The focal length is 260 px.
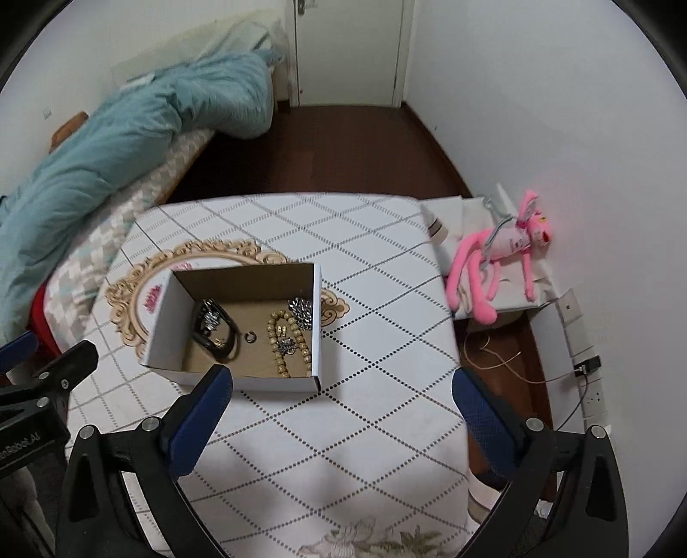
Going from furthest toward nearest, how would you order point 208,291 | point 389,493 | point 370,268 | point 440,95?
point 440,95 > point 370,268 > point 208,291 > point 389,493

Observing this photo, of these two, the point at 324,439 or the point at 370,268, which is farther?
the point at 370,268

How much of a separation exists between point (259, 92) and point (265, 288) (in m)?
1.21

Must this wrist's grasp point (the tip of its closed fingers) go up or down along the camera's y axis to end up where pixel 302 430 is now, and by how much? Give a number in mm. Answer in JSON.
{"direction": "down", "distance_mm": 107}

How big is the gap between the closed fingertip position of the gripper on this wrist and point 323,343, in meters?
0.17

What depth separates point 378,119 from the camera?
5.481ft

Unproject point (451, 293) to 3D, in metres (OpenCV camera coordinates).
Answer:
(0.275, 0.005, 0.626)

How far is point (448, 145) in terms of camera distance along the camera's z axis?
1.21m

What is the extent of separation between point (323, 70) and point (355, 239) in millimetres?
2022

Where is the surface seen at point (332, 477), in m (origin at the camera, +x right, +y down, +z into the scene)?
(-0.009, 0.187, 0.220)

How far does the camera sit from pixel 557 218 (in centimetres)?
53.9

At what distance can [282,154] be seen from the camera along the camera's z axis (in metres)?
1.34

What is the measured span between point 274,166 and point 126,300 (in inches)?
46.00

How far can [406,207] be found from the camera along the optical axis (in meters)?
0.43

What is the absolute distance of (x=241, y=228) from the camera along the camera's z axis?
0.40m

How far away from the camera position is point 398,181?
1.22m

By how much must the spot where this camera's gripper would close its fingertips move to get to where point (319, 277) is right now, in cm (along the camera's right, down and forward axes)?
(-2.3, -5.1, 13.5)

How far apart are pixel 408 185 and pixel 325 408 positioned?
1191 mm

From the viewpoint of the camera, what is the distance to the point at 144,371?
0.27 meters

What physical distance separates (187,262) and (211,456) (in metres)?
0.28

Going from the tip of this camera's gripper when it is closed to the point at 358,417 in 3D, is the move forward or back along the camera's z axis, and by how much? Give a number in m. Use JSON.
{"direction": "forward", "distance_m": 0.126}

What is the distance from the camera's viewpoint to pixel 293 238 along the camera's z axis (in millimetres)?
384

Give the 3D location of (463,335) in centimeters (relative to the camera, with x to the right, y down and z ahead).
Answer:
(38.8, 14.1, 77.2)

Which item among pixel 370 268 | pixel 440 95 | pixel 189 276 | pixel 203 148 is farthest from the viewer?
pixel 440 95

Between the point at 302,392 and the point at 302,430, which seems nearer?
the point at 302,430

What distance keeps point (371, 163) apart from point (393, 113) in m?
0.94
